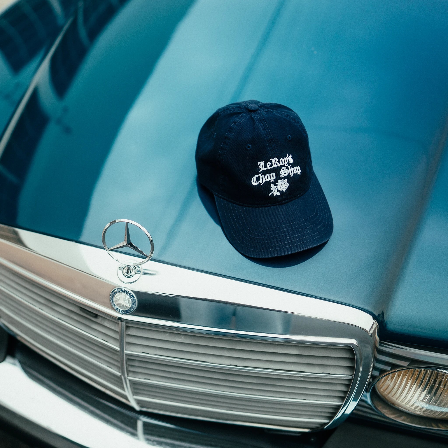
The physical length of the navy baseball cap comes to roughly 25.2 centimeters.
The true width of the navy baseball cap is 16.3 centimeters.
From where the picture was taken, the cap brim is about 106.8 centimeters away.
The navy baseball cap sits 107.2 centimeters from the camera.
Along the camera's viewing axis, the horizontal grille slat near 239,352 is 101.9 centimeters out.
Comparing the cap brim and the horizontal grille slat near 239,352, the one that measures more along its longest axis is the horizontal grille slat.
